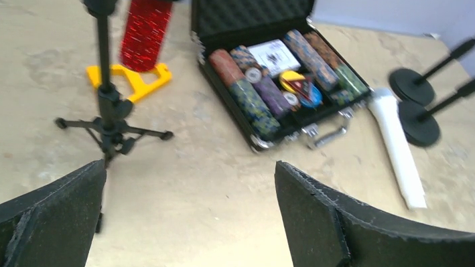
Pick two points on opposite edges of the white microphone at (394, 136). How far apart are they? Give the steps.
True size ≈ 22.7 cm
Opposite edges: (376, 89), (422, 207)
Size in pixels = √((422 - 376)² + (207 - 89)²) = 127 px
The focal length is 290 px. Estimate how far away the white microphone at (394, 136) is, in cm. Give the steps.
Depth = focal length × true size / size in pixels = 290 × 22.7 / 127 = 51.8 cm
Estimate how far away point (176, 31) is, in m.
0.568
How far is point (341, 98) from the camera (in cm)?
52.6
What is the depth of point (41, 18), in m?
0.504
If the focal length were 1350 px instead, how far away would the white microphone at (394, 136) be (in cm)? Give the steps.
Depth = focal length × true size / size in pixels = 1350 × 22.7 / 127 = 241.3 cm
